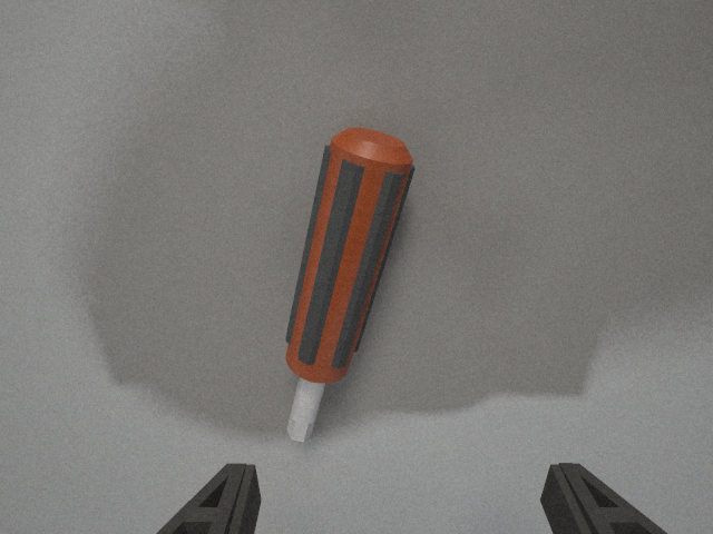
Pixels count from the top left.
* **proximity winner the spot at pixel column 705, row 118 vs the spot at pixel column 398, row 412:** the spot at pixel column 705, row 118
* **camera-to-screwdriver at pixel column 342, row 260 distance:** 10.9 cm
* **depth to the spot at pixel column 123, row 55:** 10.8 cm
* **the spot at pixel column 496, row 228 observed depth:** 12.6 cm
